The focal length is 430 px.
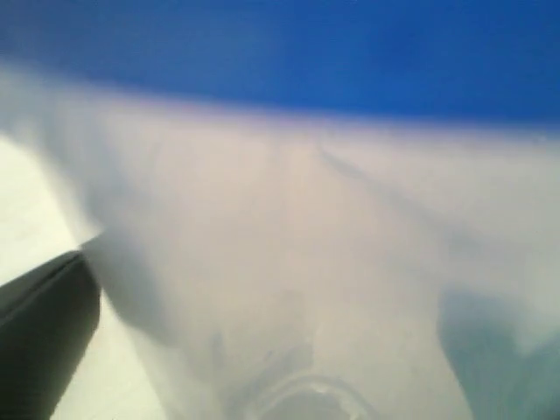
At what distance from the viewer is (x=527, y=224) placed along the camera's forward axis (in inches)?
11.76

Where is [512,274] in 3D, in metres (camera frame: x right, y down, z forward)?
(0.163, 0.058, 0.303)

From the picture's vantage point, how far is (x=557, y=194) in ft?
0.97

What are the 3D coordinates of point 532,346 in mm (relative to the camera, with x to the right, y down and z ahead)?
(175, 107, 299)

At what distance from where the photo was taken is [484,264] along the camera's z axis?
0.30 metres

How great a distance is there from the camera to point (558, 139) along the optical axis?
29.2 centimetres

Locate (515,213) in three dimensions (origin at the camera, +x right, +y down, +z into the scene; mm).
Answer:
(163, 16, 299)

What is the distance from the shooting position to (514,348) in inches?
11.71

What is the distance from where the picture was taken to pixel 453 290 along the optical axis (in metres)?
0.30

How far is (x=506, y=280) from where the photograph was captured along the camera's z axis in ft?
1.00

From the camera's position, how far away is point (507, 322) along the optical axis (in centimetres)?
30.2

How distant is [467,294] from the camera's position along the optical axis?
0.986 feet
